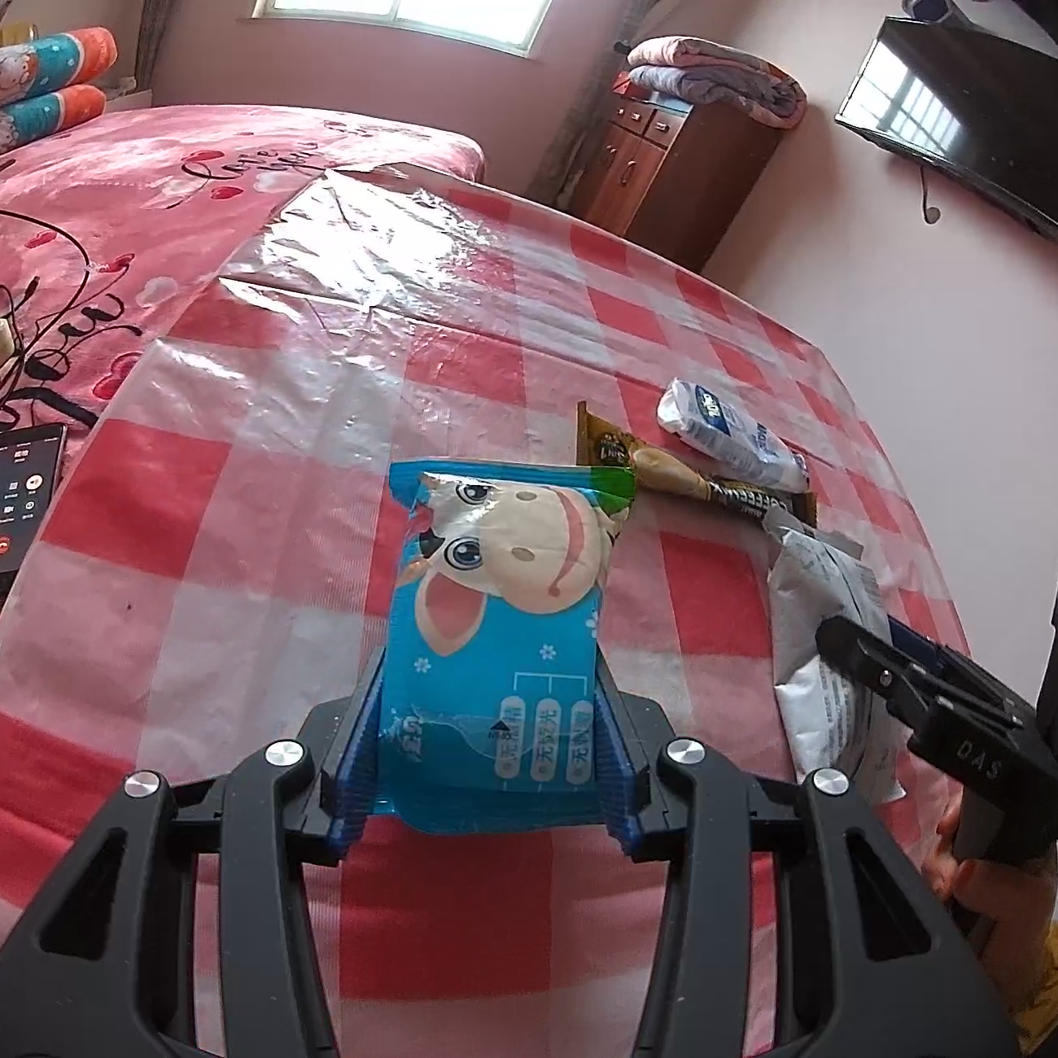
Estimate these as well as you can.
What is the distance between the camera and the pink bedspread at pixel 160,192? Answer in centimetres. ~47 cm.
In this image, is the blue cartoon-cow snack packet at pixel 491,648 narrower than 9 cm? Yes.
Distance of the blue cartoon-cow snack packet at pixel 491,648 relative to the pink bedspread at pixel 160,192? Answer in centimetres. ~78 cm.
